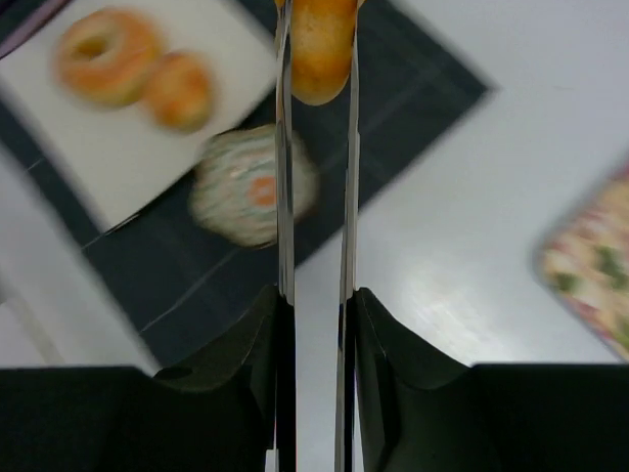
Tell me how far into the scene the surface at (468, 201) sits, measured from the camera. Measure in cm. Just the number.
31.9
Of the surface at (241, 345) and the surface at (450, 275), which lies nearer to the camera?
surface at (241, 345)
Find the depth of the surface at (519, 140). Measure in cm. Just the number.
31.7
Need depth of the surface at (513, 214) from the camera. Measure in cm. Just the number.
31.1
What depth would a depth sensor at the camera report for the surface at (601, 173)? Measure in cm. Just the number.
30.3
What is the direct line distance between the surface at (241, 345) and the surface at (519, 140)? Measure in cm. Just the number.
30.6
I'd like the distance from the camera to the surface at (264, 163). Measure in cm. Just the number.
34.0
